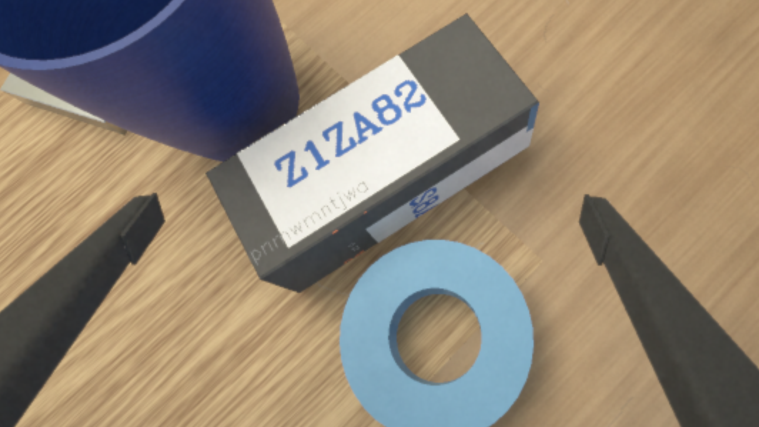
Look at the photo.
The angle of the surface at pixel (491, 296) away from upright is 90°.
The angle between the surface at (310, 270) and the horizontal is 90°.
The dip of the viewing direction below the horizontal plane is 72°.
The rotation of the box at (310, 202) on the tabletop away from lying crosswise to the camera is 31°.
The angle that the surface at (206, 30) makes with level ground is 88°.
